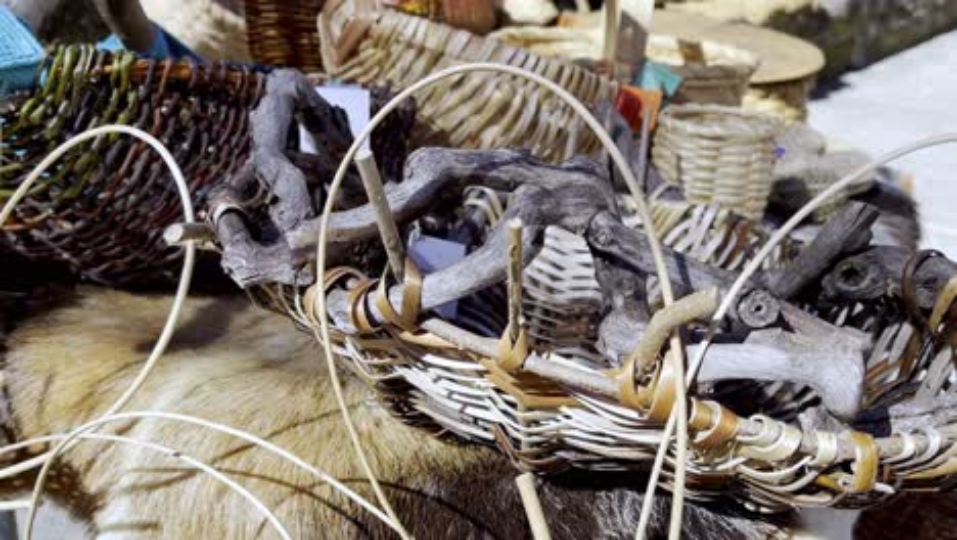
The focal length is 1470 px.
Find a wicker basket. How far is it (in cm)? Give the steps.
Position in the image: (718, 156)
Edge pixels: (659, 125), (769, 181)
Size in the image = sqrt((769 - 659)^2 + (181 - 125)^2) = 123 px
Actual size ≈ 15.6 cm
Depth = focal length * actual size / size in the image = 1470 * 15.6 / 123 = 186.4 cm
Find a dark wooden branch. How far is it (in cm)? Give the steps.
Position in the image: (493, 250)
Edge pixels: (344, 326), (600, 189)
Size in the image = sqrt((600 - 344)^2 + (326 - 189)^2) = 290 px
Actual size ≈ 21.6 cm
Depth = focal length * actual size / size in the image = 1470 * 21.6 / 290 = 109.5 cm
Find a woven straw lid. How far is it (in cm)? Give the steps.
Position in the image: (749, 39)
Edge pixels: (655, 15), (823, 66)
Size in the image = sqrt((823 - 655)^2 + (66 - 15)^2) = 176 px
Actual size ≈ 30.7 cm
Depth = focal length * actual size / size in the image = 1470 * 30.7 / 176 = 256.4 cm
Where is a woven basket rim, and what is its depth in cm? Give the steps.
Position in the image: (718, 121)
Edge pixels: (661, 117), (780, 127)
Size in the image = sqrt((780 - 661)^2 + (127 - 117)^2) = 119 px
Actual size ≈ 15.1 cm
Depth = focal length * actual size / size in the image = 1470 * 15.1 / 119 = 186.5 cm
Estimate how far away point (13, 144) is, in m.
1.305
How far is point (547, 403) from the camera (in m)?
1.078
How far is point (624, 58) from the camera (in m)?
2.023
